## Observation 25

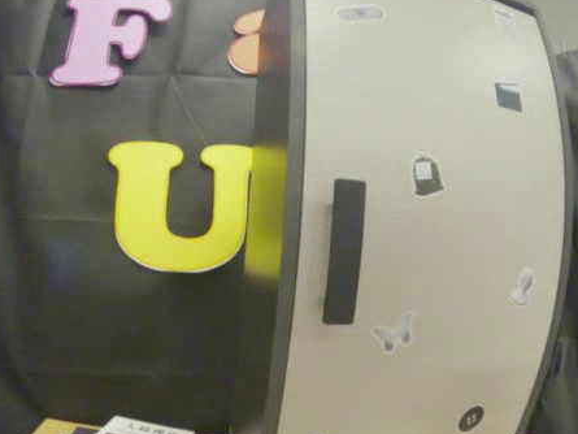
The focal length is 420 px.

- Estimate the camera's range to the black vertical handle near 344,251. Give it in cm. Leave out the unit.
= 38
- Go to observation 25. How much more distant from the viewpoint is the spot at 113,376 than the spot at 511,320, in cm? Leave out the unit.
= 37
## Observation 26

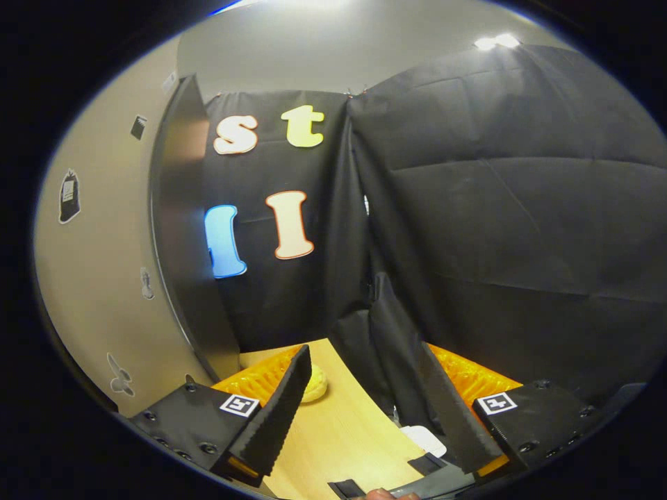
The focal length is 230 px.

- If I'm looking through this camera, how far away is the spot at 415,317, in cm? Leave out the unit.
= 77
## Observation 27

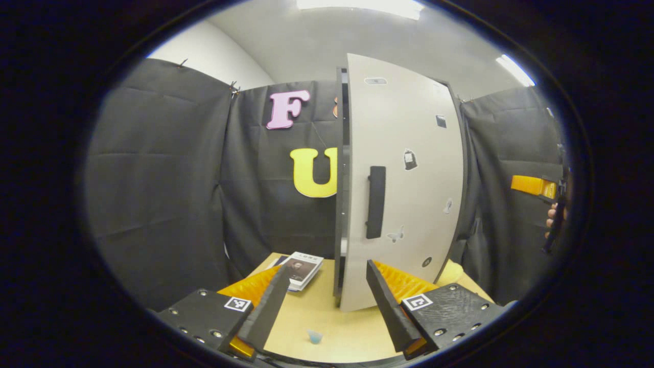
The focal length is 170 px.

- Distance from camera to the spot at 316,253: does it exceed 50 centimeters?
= yes
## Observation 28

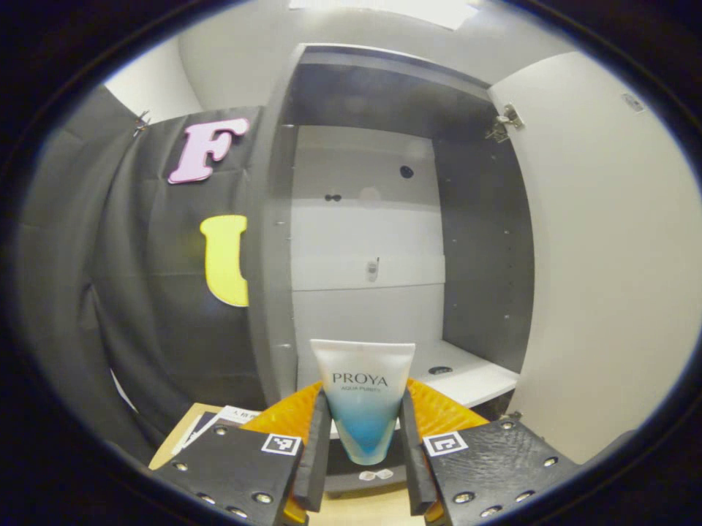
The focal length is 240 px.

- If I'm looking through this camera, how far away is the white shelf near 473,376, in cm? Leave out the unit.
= 34
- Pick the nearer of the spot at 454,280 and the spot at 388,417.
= spot at 388,417
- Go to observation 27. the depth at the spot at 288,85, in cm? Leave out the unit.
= 100
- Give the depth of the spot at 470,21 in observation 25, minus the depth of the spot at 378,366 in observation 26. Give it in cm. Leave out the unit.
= -47
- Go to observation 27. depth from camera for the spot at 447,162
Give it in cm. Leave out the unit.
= 33
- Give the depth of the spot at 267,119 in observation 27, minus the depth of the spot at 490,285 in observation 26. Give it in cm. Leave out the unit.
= 55
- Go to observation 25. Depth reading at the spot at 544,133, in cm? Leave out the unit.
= 50
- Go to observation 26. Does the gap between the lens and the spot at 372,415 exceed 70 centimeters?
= no
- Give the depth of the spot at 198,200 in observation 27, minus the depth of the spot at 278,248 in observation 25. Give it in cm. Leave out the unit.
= 35
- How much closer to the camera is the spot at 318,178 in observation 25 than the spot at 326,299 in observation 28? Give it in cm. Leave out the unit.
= 8
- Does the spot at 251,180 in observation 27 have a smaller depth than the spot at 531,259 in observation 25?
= no
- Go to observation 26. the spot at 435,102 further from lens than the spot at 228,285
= no
